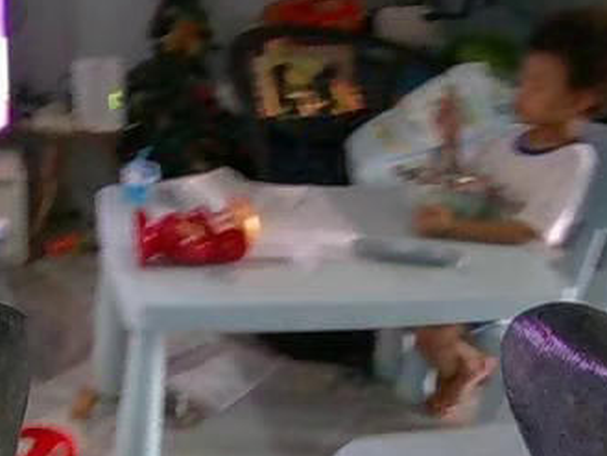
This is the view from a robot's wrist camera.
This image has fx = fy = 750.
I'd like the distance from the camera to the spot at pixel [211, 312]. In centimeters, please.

Approximately 98.9 centimeters.

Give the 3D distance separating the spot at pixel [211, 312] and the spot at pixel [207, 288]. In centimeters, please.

Approximately 5.5 centimeters.

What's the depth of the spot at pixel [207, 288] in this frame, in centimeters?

Its depth is about 103.5 centimeters.

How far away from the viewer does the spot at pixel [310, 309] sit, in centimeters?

About 103.6 centimeters from the camera.

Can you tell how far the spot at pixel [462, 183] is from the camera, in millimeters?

About 1387 millimeters.

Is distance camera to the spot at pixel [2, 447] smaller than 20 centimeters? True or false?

true

